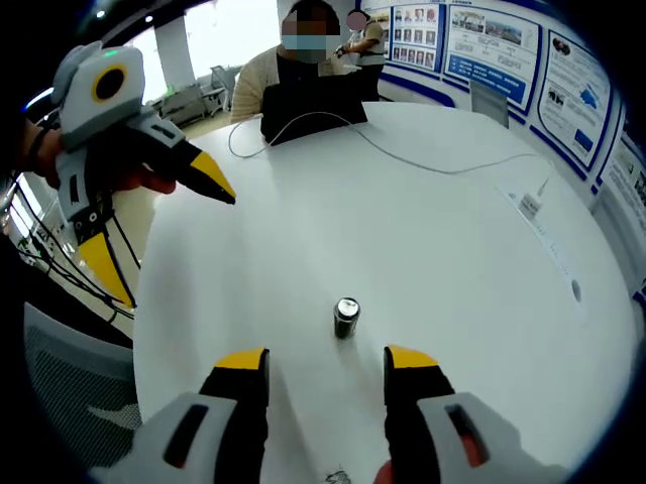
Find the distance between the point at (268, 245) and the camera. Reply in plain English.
I'd say 21.5 cm.
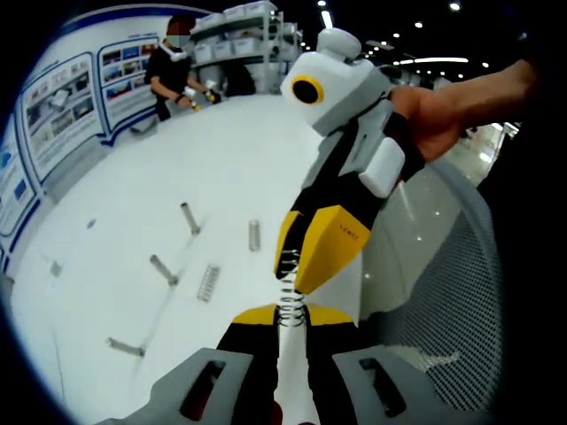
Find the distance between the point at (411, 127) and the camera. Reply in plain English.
I'd say 12.4 cm.
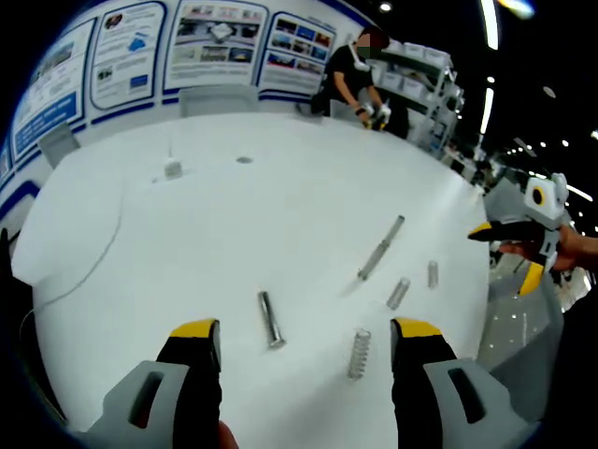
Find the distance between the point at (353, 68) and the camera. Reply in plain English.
I'd say 100.4 cm.
